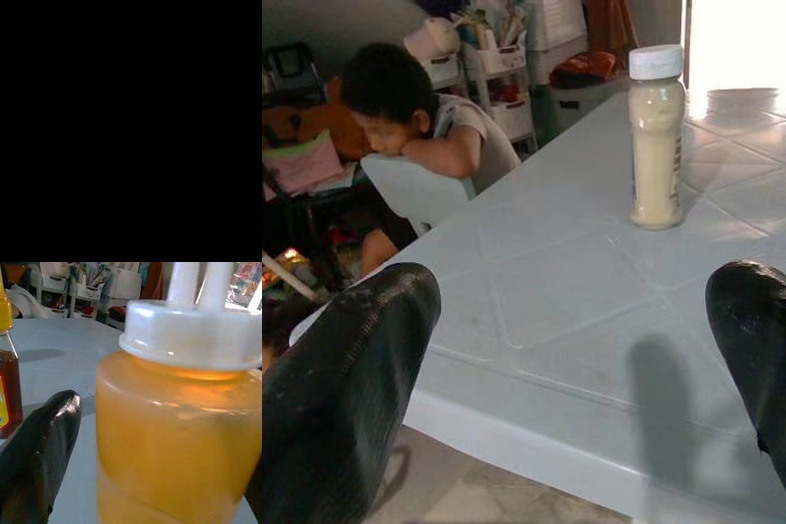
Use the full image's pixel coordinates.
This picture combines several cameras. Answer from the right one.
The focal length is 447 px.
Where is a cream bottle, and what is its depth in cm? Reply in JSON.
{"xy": [657, 137], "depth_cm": 32.3}
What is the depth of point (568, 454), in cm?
20.6
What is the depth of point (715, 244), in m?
0.347
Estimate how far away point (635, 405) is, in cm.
22.1
